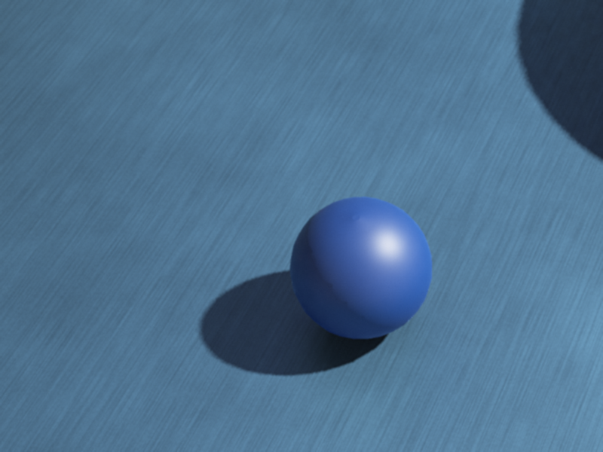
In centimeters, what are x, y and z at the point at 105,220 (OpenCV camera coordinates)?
(-6.2, -0.2, 46.9)

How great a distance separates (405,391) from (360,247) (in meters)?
0.04

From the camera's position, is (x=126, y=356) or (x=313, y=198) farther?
(x=313, y=198)

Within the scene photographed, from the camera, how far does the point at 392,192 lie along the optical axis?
1.529ft

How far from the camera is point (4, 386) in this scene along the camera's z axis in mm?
425

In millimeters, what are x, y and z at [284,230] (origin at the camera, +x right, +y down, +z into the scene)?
(-5, 1, 459)

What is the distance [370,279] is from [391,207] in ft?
0.08

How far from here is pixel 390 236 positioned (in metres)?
0.40

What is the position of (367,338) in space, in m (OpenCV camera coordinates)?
(0.018, 0.031, 0.413)

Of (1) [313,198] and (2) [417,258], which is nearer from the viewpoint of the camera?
(2) [417,258]

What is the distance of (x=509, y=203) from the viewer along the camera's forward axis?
45.8 cm

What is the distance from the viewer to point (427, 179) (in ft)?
1.54

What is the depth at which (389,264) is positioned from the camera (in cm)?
39.8

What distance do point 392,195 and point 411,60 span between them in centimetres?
6.7

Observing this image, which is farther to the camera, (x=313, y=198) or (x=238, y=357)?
(x=313, y=198)

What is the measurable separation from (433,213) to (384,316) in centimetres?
6.4

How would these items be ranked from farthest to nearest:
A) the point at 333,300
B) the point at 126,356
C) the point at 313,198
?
the point at 313,198 > the point at 126,356 > the point at 333,300

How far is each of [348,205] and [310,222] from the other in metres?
0.01

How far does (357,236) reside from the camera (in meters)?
0.40

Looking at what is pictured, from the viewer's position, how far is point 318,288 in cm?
40.2

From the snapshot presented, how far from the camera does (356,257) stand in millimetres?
397

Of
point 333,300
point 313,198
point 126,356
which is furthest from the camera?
point 313,198
